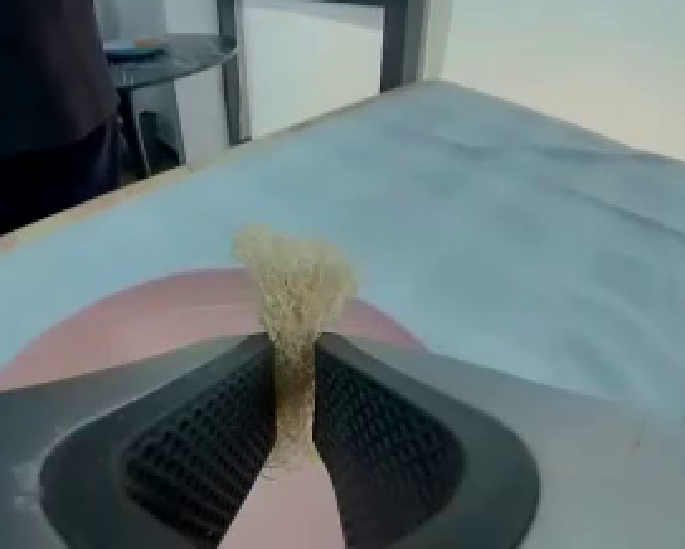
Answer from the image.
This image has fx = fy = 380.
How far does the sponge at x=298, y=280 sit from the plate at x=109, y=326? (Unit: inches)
6.6 in
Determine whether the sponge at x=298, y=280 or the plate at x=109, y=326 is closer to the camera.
the sponge
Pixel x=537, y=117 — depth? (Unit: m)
0.544 m
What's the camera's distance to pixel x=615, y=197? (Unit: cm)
38.5 cm
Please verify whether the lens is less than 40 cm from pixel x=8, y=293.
yes
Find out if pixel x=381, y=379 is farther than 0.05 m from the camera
yes
